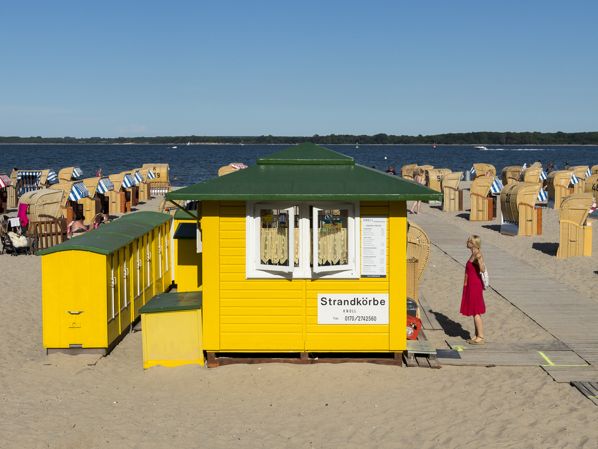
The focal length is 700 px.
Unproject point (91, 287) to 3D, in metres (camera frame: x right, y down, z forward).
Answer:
(-3.06, 0.93, 10.40)

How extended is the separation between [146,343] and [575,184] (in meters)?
31.4

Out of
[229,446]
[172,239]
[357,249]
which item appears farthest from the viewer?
[172,239]

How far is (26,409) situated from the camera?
28.1 ft

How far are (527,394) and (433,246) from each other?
13.8 meters

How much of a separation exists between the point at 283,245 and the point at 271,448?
10.3ft

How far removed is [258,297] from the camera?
969 cm

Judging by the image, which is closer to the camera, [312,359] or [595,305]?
[312,359]

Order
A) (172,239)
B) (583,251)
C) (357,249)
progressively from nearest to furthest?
(357,249), (172,239), (583,251)

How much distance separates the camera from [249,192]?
9.45 meters

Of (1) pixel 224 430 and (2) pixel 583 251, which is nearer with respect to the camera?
(1) pixel 224 430

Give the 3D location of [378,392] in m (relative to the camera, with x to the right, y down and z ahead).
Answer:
(1.03, 2.17, 8.97)

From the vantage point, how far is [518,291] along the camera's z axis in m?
15.2

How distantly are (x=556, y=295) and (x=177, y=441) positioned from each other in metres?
10.0

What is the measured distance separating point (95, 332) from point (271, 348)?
2752mm

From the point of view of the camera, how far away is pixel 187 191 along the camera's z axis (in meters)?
9.46

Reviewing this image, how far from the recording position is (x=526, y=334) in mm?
11716

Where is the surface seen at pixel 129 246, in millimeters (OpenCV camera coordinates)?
(-2855, 380, 11871)

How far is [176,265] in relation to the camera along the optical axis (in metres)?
13.6

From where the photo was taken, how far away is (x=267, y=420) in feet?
26.7

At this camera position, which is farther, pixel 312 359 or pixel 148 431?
pixel 312 359

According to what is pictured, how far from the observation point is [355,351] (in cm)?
989

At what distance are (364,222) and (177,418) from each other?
3.60 m
